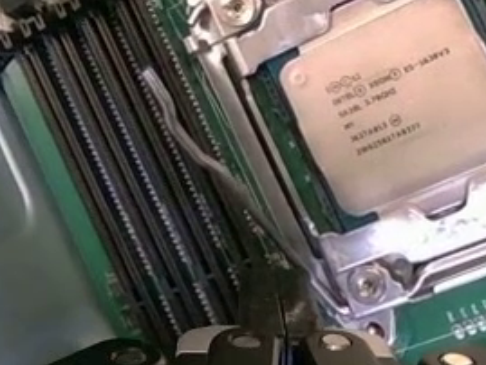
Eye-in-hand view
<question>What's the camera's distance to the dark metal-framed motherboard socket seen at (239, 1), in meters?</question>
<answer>Close to 0.159 m.</answer>
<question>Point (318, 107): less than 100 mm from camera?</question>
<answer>no</answer>
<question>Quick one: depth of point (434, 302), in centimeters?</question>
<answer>Estimated at 16.9 cm.</answer>
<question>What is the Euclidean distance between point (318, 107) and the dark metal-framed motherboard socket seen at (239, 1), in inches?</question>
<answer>1.2 in or so.</answer>
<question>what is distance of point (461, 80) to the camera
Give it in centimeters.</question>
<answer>15.0 cm.</answer>
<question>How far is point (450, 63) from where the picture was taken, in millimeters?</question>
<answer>Its depth is about 149 mm.</answer>
